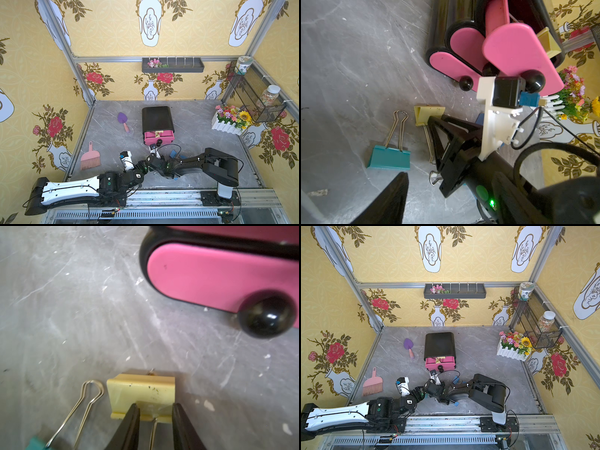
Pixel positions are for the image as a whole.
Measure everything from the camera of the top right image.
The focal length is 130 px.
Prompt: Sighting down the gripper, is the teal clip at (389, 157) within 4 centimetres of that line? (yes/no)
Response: no

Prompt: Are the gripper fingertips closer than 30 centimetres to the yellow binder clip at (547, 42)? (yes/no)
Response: yes

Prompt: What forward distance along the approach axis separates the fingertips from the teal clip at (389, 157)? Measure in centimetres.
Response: 6

